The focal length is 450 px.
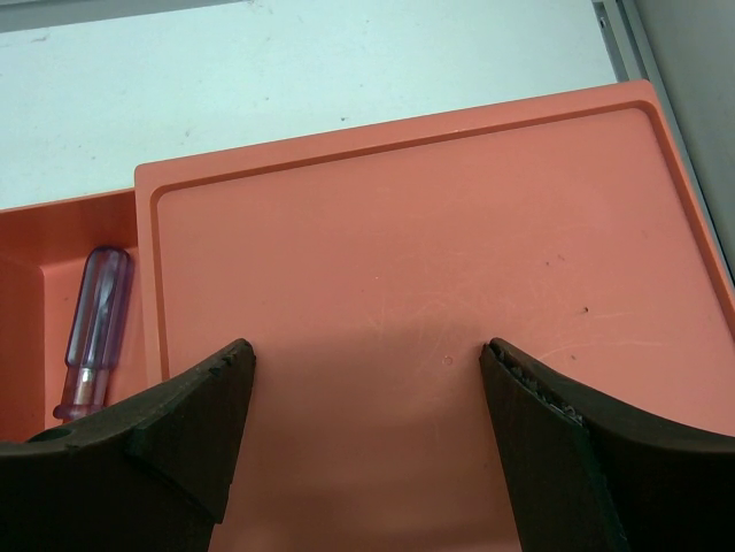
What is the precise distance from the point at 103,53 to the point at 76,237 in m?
0.23

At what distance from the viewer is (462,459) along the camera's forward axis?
0.465 feet

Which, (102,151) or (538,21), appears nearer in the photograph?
(102,151)

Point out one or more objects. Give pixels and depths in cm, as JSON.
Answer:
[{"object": "red-handled screwdriver", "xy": [95, 316], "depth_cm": 20.5}, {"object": "orange-red tray", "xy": [401, 231], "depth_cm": 15.9}]

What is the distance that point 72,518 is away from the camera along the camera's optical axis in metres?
0.06

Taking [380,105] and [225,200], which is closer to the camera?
[225,200]

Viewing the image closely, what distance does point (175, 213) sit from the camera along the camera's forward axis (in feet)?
0.53

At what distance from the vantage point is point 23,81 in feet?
1.13

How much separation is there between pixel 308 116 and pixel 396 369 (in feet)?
0.80

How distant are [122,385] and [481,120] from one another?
0.641ft

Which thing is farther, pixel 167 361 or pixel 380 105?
pixel 380 105

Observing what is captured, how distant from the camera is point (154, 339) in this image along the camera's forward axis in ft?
0.49

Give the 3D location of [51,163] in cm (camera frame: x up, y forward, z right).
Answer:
(8.4, 32.6, -23.5)

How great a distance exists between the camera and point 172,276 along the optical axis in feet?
0.51

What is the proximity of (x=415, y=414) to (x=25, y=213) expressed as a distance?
0.17m

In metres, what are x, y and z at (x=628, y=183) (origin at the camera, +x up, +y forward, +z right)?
(0.034, 0.161, 0.092)

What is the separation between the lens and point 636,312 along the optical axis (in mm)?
150

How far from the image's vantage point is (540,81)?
34.0cm
